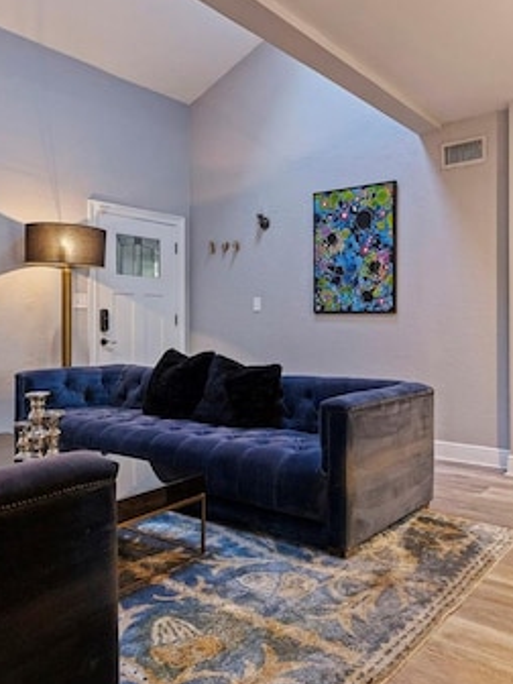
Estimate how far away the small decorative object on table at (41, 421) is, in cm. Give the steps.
Opposite edges: (40, 390), (35, 459)
Actual size ≈ 32.7 cm
Size in pixels = √((40 - 35)² + (459 - 390)²) = 69 px
Focal length ≈ 560 px
Depth = focal length × actual size / size in pixels = 560 × 32.7 / 69 = 265.4 cm
